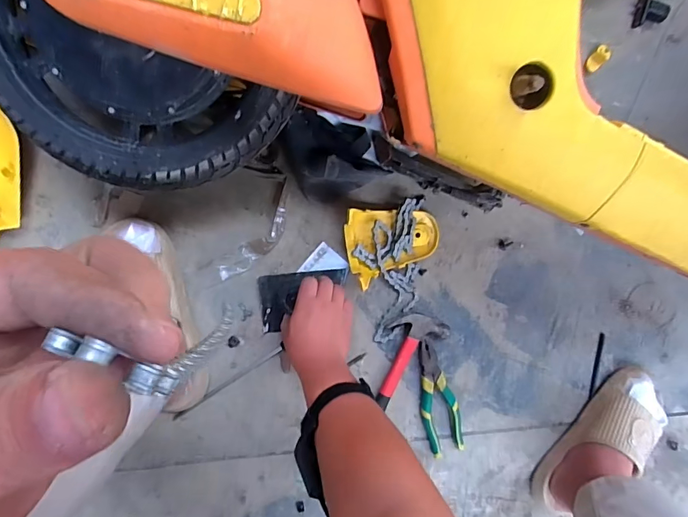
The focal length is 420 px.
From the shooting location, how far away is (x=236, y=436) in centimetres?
67.0

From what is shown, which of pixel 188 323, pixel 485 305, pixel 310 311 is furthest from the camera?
pixel 485 305

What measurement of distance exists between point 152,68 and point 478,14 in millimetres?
338

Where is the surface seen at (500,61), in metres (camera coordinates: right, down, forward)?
(0.143, -0.181, 0.390)

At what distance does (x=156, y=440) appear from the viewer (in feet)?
2.13

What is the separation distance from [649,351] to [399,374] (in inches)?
17.64

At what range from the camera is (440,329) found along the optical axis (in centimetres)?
66.1

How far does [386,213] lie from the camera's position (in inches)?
25.47

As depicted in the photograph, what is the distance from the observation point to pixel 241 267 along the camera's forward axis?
0.65 meters

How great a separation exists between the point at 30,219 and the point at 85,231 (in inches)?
2.84

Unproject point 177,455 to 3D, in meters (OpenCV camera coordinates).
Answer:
(-0.260, 0.306, 0.660)

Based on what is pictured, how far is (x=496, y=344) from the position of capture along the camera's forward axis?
0.71 metres

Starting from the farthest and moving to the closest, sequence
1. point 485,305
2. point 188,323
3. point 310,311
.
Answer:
point 485,305 → point 188,323 → point 310,311

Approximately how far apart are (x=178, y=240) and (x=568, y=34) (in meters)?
0.55

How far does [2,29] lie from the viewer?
0.46 m

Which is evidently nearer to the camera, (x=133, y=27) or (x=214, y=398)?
(x=133, y=27)

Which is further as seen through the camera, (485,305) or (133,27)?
(485,305)

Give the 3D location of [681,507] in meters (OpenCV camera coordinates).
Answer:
(0.612, 0.451, 0.768)

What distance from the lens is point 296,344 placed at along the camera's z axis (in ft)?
1.80

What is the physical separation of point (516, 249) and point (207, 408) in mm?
556

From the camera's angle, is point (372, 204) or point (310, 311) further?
point (372, 204)

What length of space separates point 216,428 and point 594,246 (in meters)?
0.67

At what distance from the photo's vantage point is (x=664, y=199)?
427 mm
